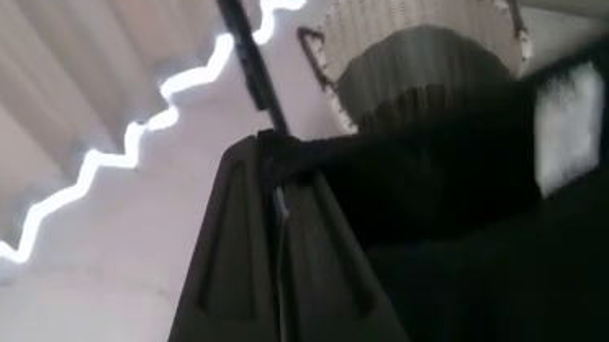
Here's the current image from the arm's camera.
the spot at pixel column 136, row 270 depth estimate: 1.3 m
the spot at pixel column 118, row 102 depth estimate: 1.5 m
the spot at pixel column 41, row 126 depth estimate: 1.3 m
the spot at pixel column 282, row 66 depth estimate: 1.6 m
the spot at pixel column 175, row 272 depth estimate: 1.3 m
the spot at pixel column 76, row 341 depth estimate: 1.2 m
the spot at pixel column 346, row 92 z distance from camera: 1.1 m
